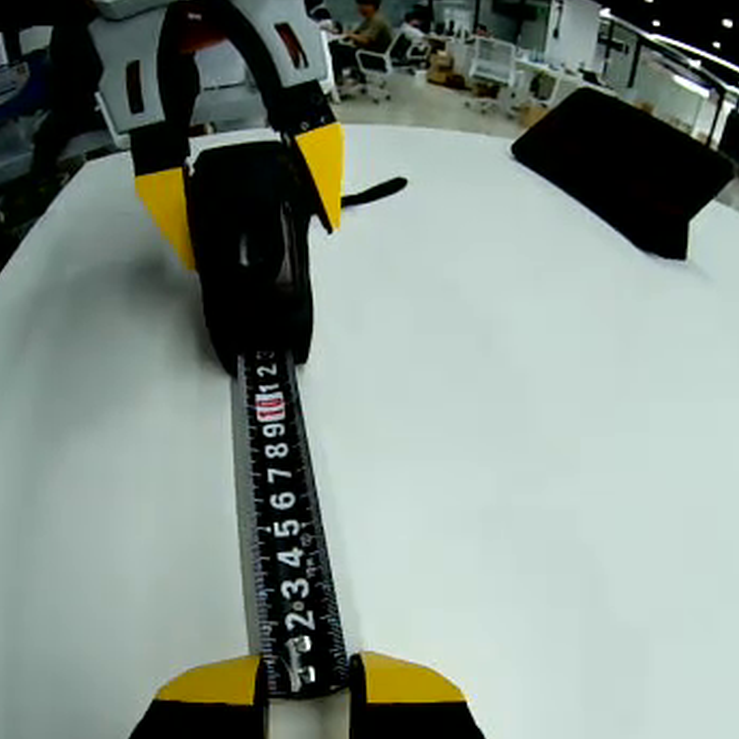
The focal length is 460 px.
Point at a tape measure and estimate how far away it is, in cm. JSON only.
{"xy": [303, 654], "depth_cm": 11.4}
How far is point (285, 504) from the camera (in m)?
0.145
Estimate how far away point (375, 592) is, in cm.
13.8
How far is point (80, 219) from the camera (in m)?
0.316
